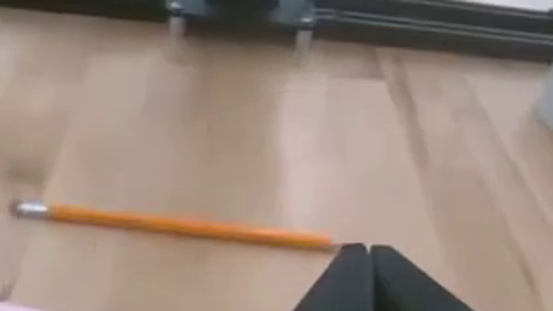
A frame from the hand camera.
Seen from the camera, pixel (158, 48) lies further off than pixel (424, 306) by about 389 millimetres.
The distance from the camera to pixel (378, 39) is 519 millimetres.
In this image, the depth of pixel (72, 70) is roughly 428 millimetres.
